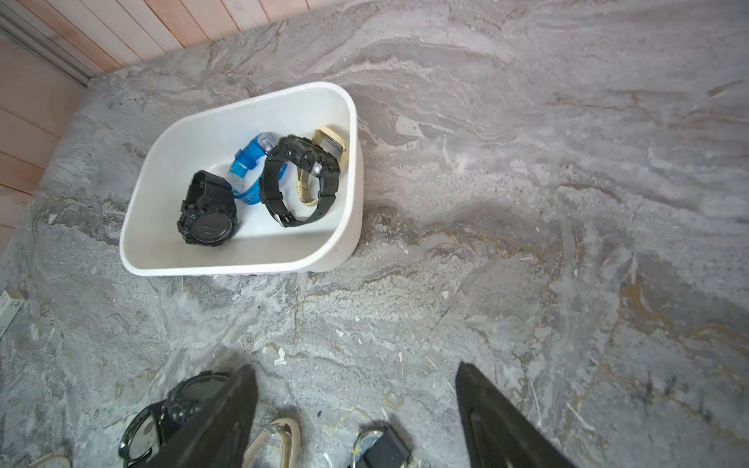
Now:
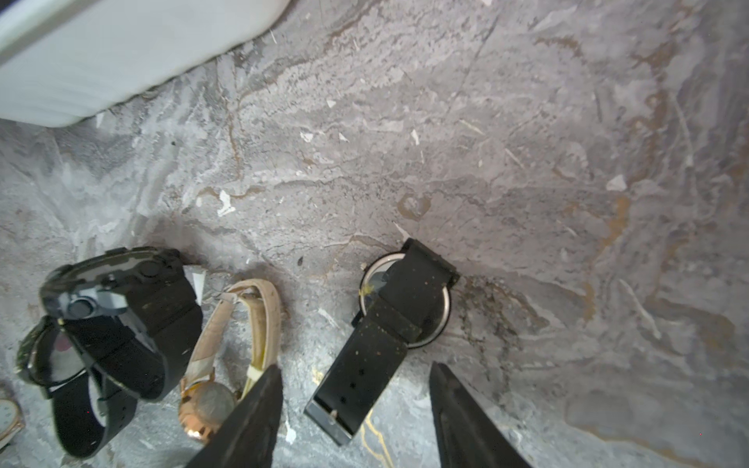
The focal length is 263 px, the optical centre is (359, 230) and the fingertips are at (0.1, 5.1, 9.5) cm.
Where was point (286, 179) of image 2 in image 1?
[322, 355]
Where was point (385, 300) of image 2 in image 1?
[366, 462]
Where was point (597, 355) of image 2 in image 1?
out of view
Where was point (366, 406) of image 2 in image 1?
out of view
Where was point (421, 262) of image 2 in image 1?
[391, 442]
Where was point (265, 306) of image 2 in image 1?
[292, 442]
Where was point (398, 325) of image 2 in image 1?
out of view
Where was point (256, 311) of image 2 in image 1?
[285, 444]
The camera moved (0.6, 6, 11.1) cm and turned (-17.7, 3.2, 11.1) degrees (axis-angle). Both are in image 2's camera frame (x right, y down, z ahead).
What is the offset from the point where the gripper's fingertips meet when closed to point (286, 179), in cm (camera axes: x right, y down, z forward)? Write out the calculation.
Match in image 1: (322, 355)
Lens distortion: small, but non-square pixels can throw off triangulation
Depth ≈ 14.1 cm
Right of the camera = (x − centre x) × depth ÷ focal length = (286 − 359) × 14.1 ÷ 263 = -3.9 cm
Down from the camera = (y − centre y) × depth ÷ focal length = (179 − 230) × 14.1 ÷ 263 = -2.7 cm
Offset = (right, down, depth) − fingertips = (-3.9, -2.7, 14.1) − (0.1, 5.1, 9.5) = (-4.0, -7.8, 4.6) cm
Is that point where the fingertips would close? no
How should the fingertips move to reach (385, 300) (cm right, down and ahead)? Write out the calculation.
Match in image 1: (366, 462)
Lens distortion: small, but non-square pixels can throw off triangulation
Depth ≈ 11.1 cm
Right of the camera ≈ 1.1 cm
Down from the camera ≈ 2.8 cm
Offset = (right, down, depth) − fingertips = (1.1, 2.8, 11.1) − (0.1, 5.1, 9.5) = (1.0, -2.3, 1.6) cm
Is that point where the fingertips would close? no
